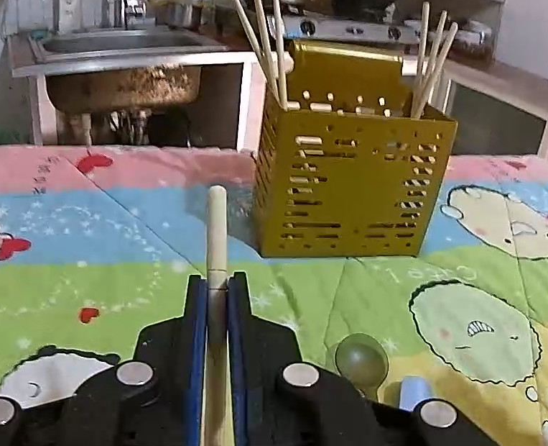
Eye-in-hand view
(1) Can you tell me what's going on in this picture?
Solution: A dark gripper holds a pale wooden stick over a colourful cartoon-patterned surface, with a yellowish slotted holder full of sticks behind it and a sink in the background.
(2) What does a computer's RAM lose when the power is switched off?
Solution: The data stored in it
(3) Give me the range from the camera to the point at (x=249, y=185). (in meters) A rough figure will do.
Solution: ~0.46 meters
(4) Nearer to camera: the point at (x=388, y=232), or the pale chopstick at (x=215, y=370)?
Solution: the pale chopstick at (x=215, y=370)
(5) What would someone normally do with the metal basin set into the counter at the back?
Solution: It is a sink, normally used for washing dishes or rinsing things with water.
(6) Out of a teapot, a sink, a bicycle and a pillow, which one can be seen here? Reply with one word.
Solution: Sink
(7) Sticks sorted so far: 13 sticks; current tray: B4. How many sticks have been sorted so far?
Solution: 13 sticks
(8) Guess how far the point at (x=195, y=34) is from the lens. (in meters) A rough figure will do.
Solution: ~1.32 meters
